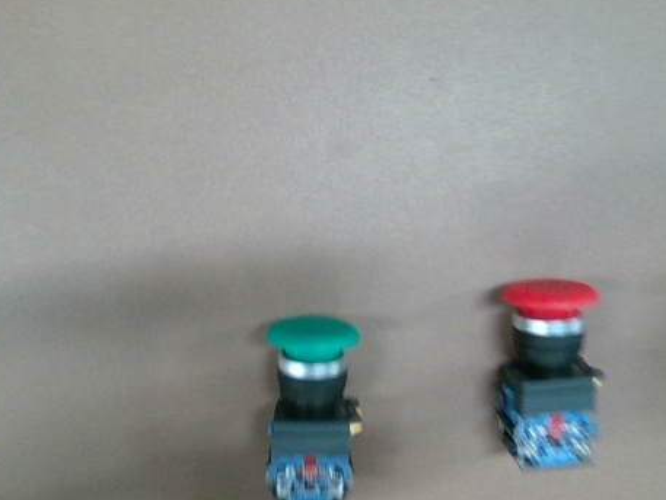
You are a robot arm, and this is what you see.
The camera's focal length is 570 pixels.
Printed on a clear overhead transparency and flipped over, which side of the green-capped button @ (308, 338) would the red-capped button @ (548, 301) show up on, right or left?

left

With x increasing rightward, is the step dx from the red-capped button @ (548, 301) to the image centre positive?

no

